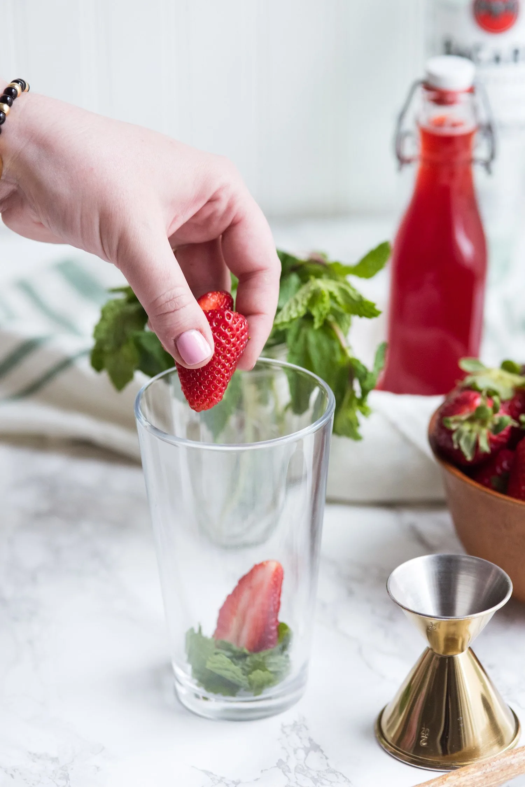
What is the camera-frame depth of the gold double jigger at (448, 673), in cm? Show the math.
Opposite edges: (447, 554), (447, 770)
Real size parallel to the image plane ≈ 8.6 cm
Size in pixels = 770 − 554 = 216 px
Focal length ≈ 1620 px
Depth = focal length × real size ÷ size in pixels = 1620 × 8.6 ÷ 216 = 64.5 cm
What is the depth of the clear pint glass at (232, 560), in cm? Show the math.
Opposite edges: (235, 374), (275, 714)
Real size parallel to the image plane ≈ 14.3 cm
Size in pixels = √((275 − 235)² + (714 − 374)²) = 342 px
Depth = focal length × real size ÷ size in pixels = 1620 × 14.3 ÷ 342 = 67.7 cm
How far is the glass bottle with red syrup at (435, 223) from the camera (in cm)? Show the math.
Opposite edges: (452, 55), (429, 394)
Real size parallel to the image plane ≈ 18.3 cm
Size in pixels = √((452 − 429)² + (394 − 55)²) = 340 px
Depth = focal length × real size ÷ size in pixels = 1620 × 18.3 ÷ 340 = 87.2 cm
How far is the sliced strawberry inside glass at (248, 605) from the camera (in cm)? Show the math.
Opposite edges: (255, 564), (255, 652)
Real size parallel to the image plane ≈ 3.7 cm
Size in pixels = 652 − 564 = 88 px
Depth = focal length × real size ÷ size in pixels = 1620 × 3.7 ÷ 88 = 68.1 cm
